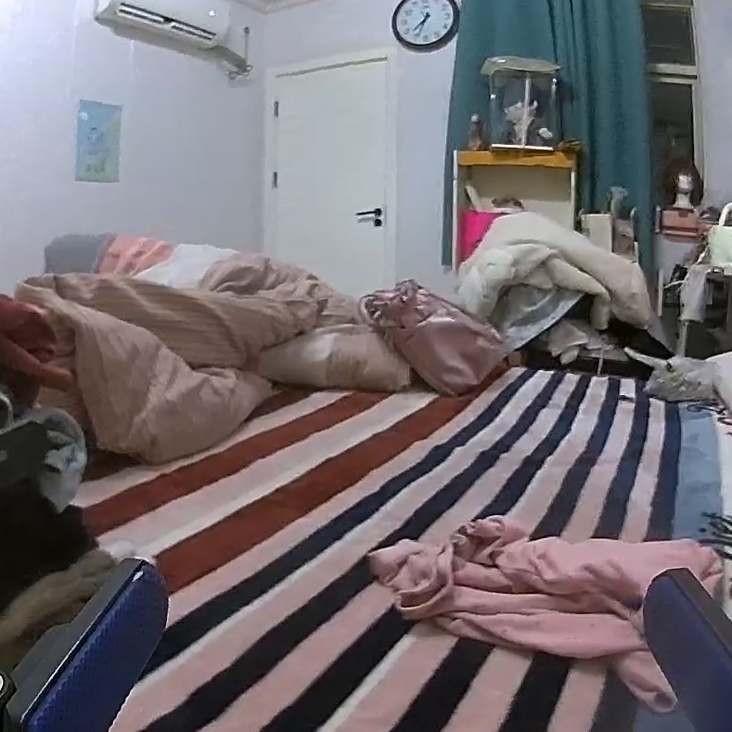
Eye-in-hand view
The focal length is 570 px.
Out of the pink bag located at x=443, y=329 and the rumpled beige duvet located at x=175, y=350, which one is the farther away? The pink bag
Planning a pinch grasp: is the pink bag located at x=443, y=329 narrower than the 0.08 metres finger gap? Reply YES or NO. NO
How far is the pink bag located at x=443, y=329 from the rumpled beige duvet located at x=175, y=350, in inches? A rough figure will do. 21 inches
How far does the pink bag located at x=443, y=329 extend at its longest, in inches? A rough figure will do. 11 inches
